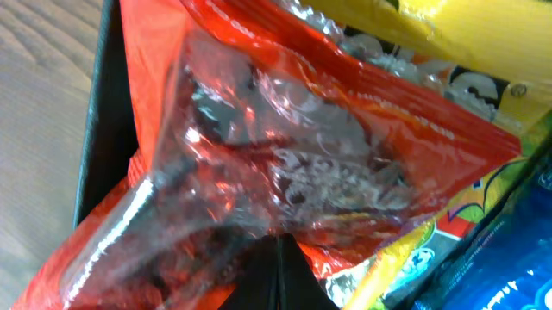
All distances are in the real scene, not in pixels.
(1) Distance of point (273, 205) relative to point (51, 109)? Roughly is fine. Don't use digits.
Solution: Twenty-one centimetres.
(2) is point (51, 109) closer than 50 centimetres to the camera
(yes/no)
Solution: Yes.
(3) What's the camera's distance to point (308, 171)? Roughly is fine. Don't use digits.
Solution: Seven centimetres.
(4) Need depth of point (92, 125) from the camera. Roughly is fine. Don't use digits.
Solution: Eight centimetres.
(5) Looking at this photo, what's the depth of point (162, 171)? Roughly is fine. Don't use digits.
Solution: Seven centimetres.
